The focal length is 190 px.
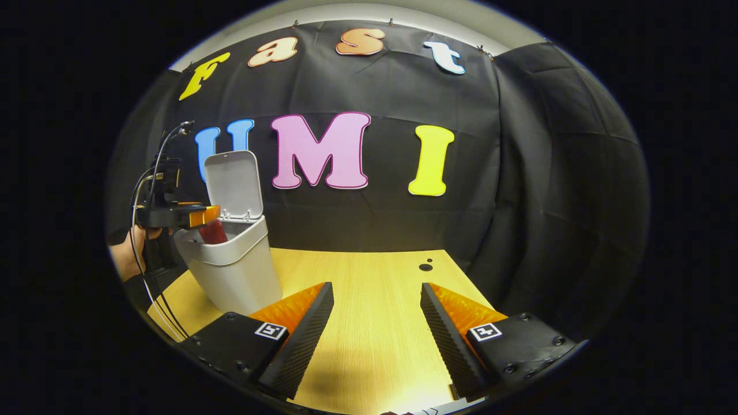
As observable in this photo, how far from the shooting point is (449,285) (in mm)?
555

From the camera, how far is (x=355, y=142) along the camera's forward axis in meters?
0.58

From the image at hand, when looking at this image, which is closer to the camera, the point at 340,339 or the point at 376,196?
the point at 340,339

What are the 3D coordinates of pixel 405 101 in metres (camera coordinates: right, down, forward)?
(0.122, -0.467, 0.553)

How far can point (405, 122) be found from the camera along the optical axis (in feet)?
1.90

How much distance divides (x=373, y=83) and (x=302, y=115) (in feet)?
0.96

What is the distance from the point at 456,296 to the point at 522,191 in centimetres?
78.6

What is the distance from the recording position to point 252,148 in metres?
0.54

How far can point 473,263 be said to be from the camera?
0.85 metres

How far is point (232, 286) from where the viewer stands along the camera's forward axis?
0.867 feet

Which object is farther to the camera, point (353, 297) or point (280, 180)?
point (280, 180)

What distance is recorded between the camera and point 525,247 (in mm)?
575

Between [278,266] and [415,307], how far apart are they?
0.53m

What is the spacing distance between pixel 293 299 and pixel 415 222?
66.9cm

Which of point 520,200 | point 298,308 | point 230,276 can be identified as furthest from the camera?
point 520,200

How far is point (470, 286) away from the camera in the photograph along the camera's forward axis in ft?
1.76

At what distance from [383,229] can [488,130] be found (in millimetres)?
697

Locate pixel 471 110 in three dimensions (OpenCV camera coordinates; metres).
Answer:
(0.429, -0.502, 0.588)

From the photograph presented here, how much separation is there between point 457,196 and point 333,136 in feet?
1.82

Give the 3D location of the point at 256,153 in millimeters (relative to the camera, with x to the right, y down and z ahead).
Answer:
(-425, -247, 545)

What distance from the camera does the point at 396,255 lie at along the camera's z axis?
30.33 inches

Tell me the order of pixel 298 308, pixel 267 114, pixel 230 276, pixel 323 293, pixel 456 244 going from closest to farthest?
pixel 298 308 < pixel 323 293 < pixel 230 276 < pixel 267 114 < pixel 456 244

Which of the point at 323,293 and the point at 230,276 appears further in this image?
the point at 230,276
